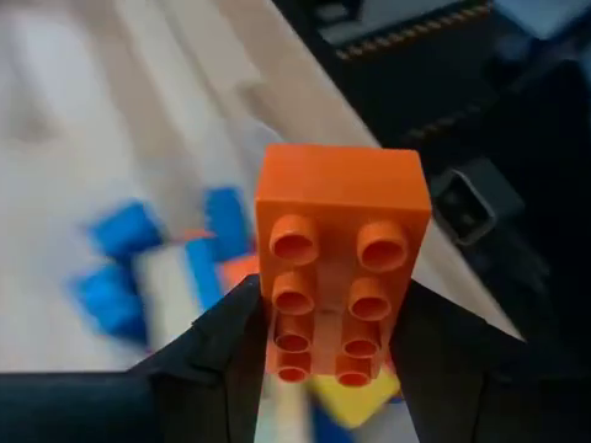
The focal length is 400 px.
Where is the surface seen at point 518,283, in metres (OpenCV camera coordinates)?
(0.152, 0.042, 0.273)

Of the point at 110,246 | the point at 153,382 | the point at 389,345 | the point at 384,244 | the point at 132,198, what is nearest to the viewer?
the point at 153,382

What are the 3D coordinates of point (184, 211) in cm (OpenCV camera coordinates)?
(-8.3, -0.8, 29.6)

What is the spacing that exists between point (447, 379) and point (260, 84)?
12.96 inches

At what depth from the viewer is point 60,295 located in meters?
0.263

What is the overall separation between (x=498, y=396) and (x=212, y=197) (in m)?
0.224

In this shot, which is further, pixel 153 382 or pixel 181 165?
pixel 181 165

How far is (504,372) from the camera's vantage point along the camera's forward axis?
58 mm

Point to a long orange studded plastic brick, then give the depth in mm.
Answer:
(341, 260), 79 mm

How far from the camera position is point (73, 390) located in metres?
0.035

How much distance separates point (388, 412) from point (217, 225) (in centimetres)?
15.7

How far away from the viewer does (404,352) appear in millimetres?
88

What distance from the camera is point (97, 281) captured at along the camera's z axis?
20.0 centimetres

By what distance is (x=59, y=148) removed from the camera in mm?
314

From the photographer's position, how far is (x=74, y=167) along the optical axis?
0.307 m

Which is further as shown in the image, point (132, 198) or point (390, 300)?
point (132, 198)

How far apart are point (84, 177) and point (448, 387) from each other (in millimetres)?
308

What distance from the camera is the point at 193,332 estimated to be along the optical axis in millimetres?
71
